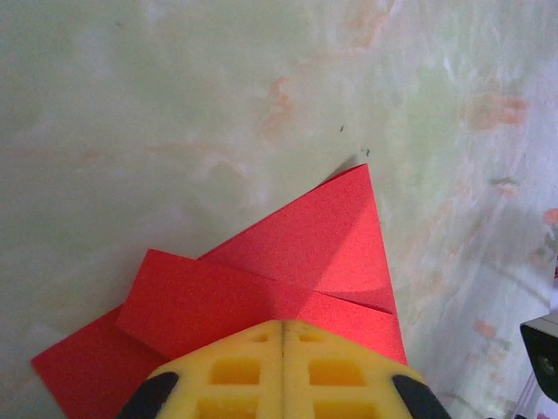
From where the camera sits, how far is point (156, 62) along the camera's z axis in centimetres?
6.5

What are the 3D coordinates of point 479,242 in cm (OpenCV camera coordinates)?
(13.0, 2.1, 22.1)

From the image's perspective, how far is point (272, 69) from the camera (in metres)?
0.084

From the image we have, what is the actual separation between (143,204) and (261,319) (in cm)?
4.2

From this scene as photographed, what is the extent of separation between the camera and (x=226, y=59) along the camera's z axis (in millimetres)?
75

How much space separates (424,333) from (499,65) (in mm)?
165

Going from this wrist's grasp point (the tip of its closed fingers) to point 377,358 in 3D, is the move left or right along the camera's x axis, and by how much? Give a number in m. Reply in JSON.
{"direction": "right", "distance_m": 0.019}

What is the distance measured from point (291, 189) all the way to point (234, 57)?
1.43 inches

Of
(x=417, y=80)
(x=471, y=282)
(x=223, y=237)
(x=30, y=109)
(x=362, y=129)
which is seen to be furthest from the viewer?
(x=471, y=282)

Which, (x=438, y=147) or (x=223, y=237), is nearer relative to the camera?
(x=223, y=237)

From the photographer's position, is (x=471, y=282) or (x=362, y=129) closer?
(x=362, y=129)

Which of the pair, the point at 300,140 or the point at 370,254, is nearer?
the point at 300,140

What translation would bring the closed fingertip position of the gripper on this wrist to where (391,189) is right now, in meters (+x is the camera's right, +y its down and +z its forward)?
(0.042, -0.037, 0.037)

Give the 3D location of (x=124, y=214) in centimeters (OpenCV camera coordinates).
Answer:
(-2.9, 0.1, 6.4)

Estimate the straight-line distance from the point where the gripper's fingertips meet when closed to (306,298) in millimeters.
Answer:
9

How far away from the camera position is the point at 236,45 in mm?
76

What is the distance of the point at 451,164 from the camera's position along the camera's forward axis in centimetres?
17.2

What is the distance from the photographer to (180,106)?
0.227ft

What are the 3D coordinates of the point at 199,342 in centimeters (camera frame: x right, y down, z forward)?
(-1.8, 3.0, 7.6)

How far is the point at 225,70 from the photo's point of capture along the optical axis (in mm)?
75

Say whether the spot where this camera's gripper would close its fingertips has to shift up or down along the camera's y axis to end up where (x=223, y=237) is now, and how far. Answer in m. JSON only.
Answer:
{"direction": "up", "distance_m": 0.023}

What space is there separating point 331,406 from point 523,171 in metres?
0.305

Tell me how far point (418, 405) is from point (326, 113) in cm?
7.6

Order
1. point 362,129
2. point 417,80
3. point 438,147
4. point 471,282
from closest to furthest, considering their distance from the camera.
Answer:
point 362,129 < point 417,80 < point 438,147 < point 471,282

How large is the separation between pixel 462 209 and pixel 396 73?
102 millimetres

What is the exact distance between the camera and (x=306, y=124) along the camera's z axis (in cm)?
9.5

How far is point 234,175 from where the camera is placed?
0.264 ft
